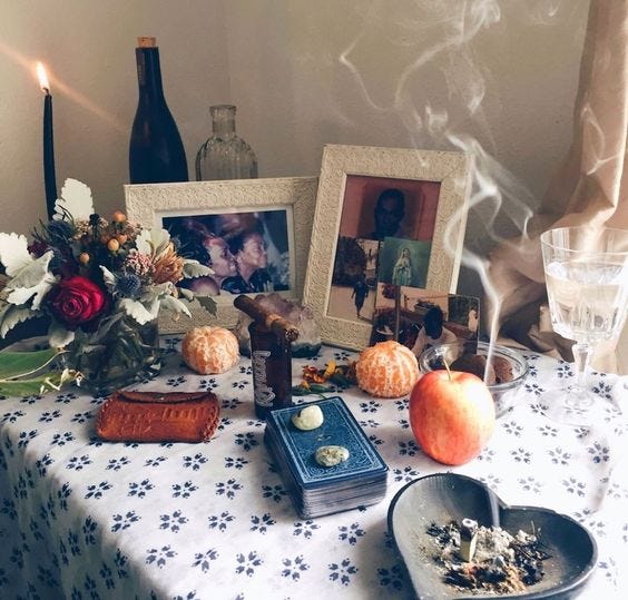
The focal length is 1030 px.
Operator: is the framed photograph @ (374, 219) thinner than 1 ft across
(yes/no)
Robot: yes
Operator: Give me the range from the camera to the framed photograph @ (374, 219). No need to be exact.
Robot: 4 ft
